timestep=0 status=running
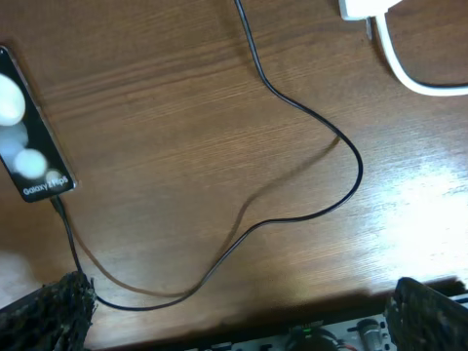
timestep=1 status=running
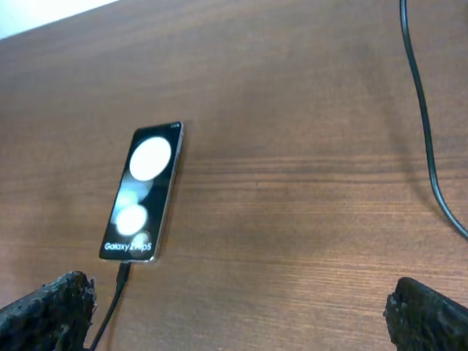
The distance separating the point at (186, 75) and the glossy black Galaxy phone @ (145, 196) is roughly 18.0 cm.
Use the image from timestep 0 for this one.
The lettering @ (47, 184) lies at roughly 37.6 cm from the camera.
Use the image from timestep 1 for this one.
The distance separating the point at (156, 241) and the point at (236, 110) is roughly 16.9 cm.
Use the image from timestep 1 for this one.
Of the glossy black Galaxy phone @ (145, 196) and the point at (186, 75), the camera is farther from the point at (186, 75).
